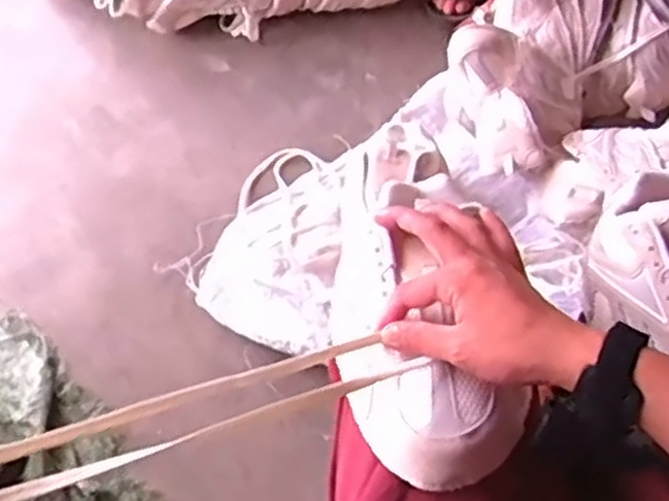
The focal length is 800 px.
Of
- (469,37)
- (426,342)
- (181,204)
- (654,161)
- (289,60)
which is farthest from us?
(289,60)

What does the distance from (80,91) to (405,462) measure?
3.253 ft

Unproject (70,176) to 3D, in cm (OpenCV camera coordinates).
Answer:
(-39.0, -11.1, 124.0)

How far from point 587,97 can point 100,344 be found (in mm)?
753

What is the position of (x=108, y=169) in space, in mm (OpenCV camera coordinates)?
(-335, -122, 1239)

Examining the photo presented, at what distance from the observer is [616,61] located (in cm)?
106.5

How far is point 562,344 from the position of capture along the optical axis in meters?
0.46

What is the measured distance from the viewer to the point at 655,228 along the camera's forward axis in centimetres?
53.3

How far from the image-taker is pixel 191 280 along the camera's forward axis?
1.12 m

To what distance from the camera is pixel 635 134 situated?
0.96 metres

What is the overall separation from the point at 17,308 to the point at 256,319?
33.7cm

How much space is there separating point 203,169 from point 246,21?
0.886 feet

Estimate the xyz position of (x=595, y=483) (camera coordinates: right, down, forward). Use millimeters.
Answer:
(174, 156, 523)

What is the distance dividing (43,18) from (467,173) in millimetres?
774

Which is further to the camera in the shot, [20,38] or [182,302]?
[20,38]

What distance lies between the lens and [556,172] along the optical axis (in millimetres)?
1014

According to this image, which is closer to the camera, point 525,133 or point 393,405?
point 393,405

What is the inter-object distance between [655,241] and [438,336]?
0.16 metres

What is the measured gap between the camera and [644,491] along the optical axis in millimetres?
502

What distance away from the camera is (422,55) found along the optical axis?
4.107 feet

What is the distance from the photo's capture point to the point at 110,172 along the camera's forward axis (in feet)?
4.06

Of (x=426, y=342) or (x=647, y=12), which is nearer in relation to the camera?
(x=426, y=342)

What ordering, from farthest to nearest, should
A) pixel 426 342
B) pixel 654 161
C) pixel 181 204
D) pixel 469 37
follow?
pixel 181 204 → pixel 469 37 → pixel 654 161 → pixel 426 342
